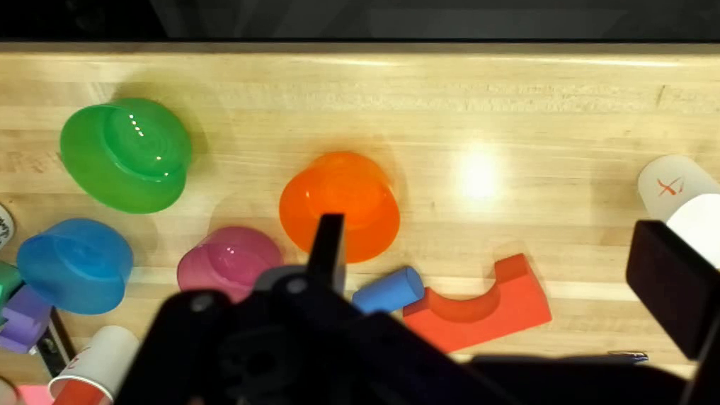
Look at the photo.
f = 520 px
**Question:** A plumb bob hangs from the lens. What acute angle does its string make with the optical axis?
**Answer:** 35°

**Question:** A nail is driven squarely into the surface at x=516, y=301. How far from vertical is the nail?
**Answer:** 1°

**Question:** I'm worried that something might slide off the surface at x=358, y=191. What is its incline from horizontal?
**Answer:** 2°

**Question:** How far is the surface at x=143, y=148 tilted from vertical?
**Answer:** 88°

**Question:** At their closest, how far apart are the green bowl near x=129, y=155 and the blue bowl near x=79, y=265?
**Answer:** 6.5 centimetres

